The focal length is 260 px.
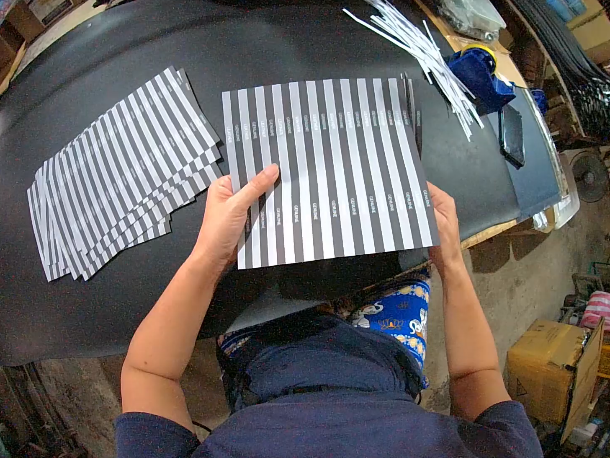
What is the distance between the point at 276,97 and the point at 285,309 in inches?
10.61

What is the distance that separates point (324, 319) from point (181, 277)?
0.267 metres

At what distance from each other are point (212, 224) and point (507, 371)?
2.051 meters

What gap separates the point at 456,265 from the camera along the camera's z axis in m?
0.271

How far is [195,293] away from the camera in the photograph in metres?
0.261

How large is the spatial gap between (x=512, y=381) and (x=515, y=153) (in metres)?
1.807

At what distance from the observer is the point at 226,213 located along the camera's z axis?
25.3 centimetres

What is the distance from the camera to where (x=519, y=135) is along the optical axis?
0.417 metres

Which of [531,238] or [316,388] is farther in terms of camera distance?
[531,238]

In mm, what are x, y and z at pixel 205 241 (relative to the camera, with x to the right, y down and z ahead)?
(-104, 13, 255)

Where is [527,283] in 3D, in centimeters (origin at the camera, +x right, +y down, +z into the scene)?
(158.5, 39.2, 129.1)

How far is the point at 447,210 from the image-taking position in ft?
0.887

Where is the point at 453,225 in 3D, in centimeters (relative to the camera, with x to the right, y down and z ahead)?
(17.5, -0.4, 26.6)

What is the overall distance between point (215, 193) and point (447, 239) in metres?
0.268

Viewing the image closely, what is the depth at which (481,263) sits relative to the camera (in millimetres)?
1239

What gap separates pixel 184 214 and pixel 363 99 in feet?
0.904

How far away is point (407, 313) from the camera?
458 mm

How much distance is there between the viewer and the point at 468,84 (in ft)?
1.351

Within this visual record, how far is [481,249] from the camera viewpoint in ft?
4.132
